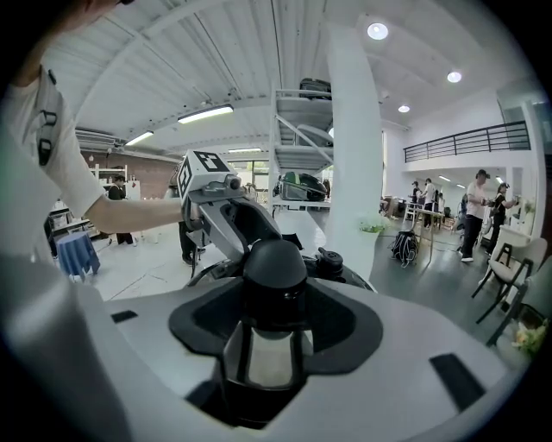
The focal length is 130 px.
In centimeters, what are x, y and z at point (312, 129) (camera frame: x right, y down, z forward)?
(30.7, -71.9, 93.9)

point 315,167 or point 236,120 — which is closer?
point 315,167

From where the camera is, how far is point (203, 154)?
189mm

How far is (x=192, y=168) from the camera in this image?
15.6 cm

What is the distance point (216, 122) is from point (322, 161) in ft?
10.488

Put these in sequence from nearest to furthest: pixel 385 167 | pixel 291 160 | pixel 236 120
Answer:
1. pixel 291 160
2. pixel 236 120
3. pixel 385 167

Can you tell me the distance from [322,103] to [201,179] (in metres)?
1.184

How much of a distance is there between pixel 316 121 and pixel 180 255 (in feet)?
9.243

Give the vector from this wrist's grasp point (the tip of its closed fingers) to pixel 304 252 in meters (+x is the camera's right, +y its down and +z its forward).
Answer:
(0.248, 0.253, 0.954)

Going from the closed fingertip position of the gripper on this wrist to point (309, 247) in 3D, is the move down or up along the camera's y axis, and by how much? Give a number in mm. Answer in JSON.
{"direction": "down", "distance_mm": 233}

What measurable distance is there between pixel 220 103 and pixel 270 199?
2.650 m

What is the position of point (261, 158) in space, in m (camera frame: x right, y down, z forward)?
(-0.572, -2.421, 5.187)

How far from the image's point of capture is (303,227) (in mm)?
1751

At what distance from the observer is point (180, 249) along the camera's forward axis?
212.6 cm

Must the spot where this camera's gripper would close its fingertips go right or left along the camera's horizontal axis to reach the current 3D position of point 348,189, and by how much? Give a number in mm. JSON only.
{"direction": "right", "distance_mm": 415}

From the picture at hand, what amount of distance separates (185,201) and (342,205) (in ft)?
2.450

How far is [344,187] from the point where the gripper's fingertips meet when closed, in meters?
0.730

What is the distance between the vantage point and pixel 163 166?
450.3 centimetres

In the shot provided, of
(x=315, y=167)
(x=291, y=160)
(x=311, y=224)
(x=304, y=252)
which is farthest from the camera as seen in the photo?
(x=311, y=224)

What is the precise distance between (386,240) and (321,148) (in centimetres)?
254.9

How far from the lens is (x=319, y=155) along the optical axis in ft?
3.494

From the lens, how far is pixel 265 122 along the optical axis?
9.722 feet

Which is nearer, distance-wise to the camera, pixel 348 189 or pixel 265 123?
pixel 348 189

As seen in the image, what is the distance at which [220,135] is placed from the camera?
3.777m

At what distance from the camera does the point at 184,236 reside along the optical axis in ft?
5.503

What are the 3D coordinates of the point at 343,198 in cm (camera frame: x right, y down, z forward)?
(39.1, -9.8, 69.4)

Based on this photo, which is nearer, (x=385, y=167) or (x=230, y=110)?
(x=230, y=110)
